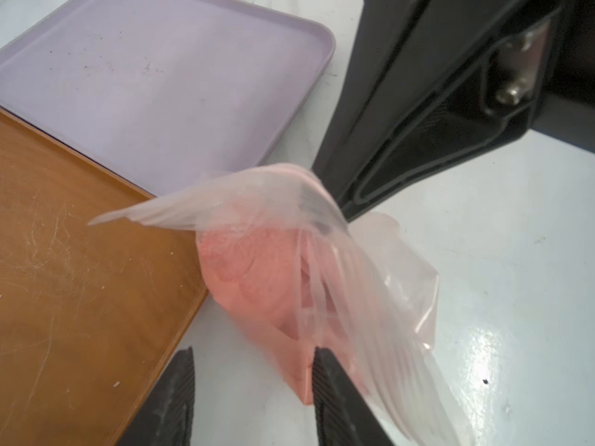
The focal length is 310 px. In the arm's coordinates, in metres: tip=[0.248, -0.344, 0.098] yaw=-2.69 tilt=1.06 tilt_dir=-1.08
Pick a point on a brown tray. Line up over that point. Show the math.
Brown tray: pixel (0, 320)
Going straight down, the gripper lands at: (267, 387)
Gap right in the picture: about -0.164 m
Gap up in the picture: about 0.034 m
Picture right, in the arm's axes = (cos(yaw), sin(yaw)) = (cos(-2.69), sin(-2.69)) = (-0.900, -0.436)
Picture up, in the arm's axes = (-sin(yaw), cos(yaw)) = (0.436, -0.900)
Move = gap right * picture right + gap up * picture up = -0.164 * (-0.900, -0.436) + 0.034 * (0.436, -0.900) = (0.162, 0.041) m
New position = tip + move = (0.248, -0.344) + (0.162, 0.041) = (0.410, -0.303) m
Distance to move = sqrt(0.162^2 + 0.041^2) = 0.167 m
Lined up to begin with (within 0.02 m)? 0.167 >= 0.02, so no
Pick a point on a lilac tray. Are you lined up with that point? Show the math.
Lilac tray: pixel (167, 76)
Going straight down, the gripper lands at: (267, 387)
Gap right in the picture: about -0.087 m
Gap up in the picture: about 0.236 m
Picture right, in the arm's axes = (cos(yaw), sin(yaw)) = (cos(-2.69), sin(-2.69)) = (-0.900, -0.436)
Picture up, in the arm's axes = (-sin(yaw), cos(yaw)) = (0.436, -0.900)
Move = gap right * picture right + gap up * picture up = -0.087 * (-0.900, -0.436) + 0.236 * (0.436, -0.900) = (0.181, -0.174) m
New position = tip + move = (0.248, -0.344) + (0.181, -0.174) = (0.429, -0.518) m
Distance to move = sqrt(0.181^2 + (-0.174)^2) = 0.251 m
Lined up (within 0.02 m)? 0.251 >= 0.02, so no
